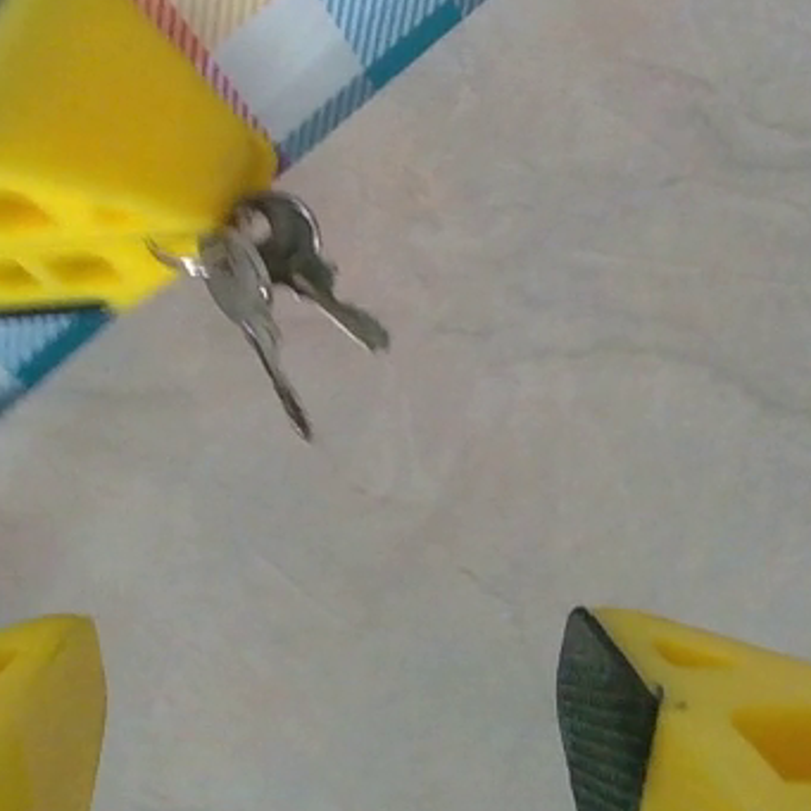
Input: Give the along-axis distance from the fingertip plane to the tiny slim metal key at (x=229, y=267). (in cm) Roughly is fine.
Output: 4
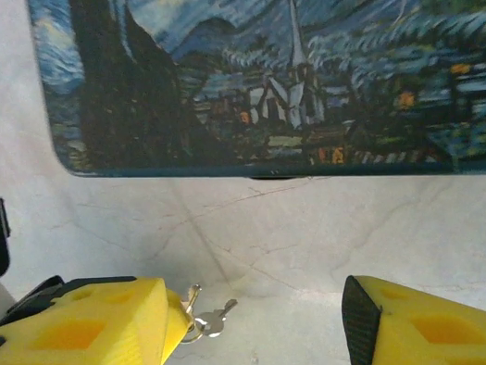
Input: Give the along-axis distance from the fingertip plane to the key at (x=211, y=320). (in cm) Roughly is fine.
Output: 6
